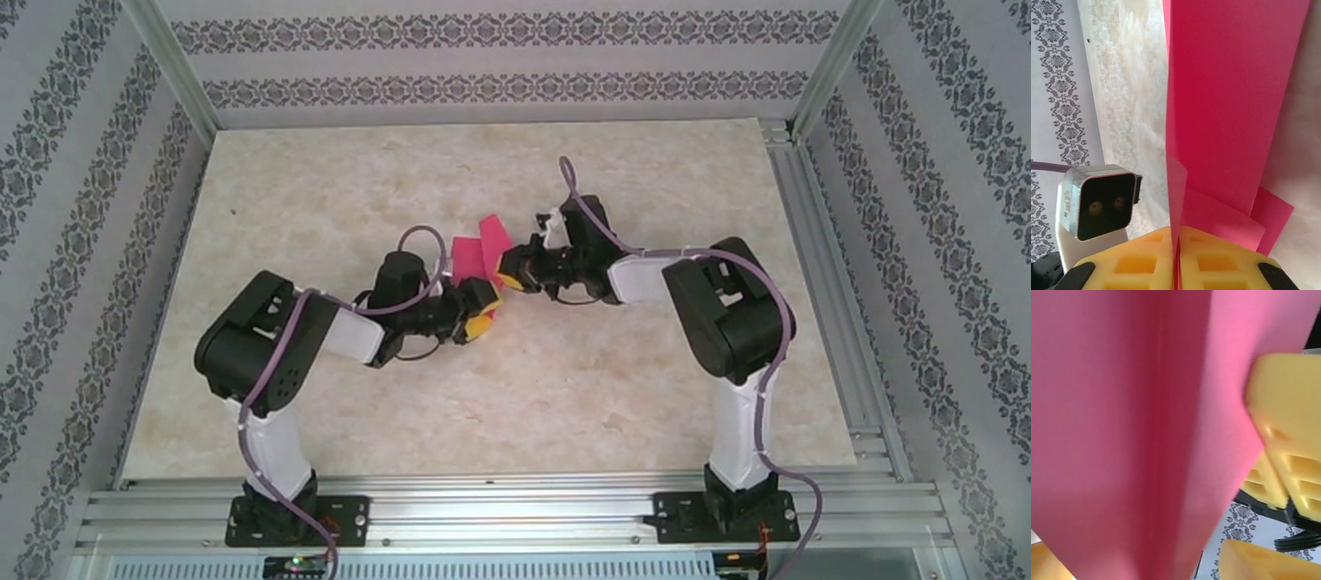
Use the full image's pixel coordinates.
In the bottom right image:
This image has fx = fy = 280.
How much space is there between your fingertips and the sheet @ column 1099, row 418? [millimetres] 53
